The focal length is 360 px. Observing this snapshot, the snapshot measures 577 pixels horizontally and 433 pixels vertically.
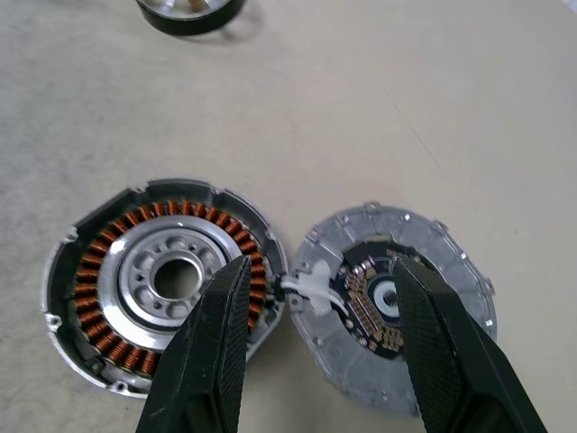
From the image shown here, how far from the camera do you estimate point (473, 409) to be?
6.1cm

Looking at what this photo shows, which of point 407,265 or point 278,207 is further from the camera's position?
point 278,207

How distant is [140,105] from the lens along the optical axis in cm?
20.0

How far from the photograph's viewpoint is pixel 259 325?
134mm

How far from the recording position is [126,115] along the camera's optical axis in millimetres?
195

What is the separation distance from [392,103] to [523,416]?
8.73 inches

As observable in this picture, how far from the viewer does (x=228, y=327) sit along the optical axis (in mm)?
72

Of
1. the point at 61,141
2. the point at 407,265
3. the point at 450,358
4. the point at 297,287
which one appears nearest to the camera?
the point at 450,358

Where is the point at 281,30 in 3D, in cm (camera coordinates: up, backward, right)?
(13.8, -26.4, -0.2)

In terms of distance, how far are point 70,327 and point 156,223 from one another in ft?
0.162

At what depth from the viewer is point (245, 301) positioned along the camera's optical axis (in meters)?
0.090

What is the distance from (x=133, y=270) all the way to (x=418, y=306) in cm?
10.6

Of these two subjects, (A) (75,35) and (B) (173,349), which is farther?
(A) (75,35)

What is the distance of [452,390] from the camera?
0.065 meters

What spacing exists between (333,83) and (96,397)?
0.221 metres

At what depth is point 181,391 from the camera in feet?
0.194

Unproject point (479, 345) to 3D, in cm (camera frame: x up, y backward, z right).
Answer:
(-2.5, -6.7, 3.7)

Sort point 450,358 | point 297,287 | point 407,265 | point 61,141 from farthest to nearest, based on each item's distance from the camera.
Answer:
point 61,141 > point 297,287 > point 407,265 > point 450,358

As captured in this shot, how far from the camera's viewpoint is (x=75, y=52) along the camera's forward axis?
21.3 centimetres

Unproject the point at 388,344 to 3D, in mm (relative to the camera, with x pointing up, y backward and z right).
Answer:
(-45, -125, 36)

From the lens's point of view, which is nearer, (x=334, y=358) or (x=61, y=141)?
(x=334, y=358)

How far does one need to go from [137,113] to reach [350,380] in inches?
6.77
